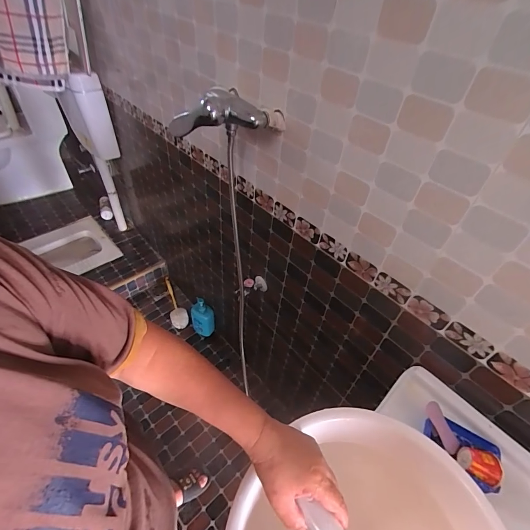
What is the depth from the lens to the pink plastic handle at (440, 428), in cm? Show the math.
Edges: (428, 403), (456, 454)
Physical size across the line of sight: about 10.3 cm
Apparent size = sqrt((456 - 428)^2 + (454 - 403)^2) = 58 px
Focal length: about 310 px
Distance = focal length * physical size / apparent size = 310 * 10.3 / 58 = 55.1 cm
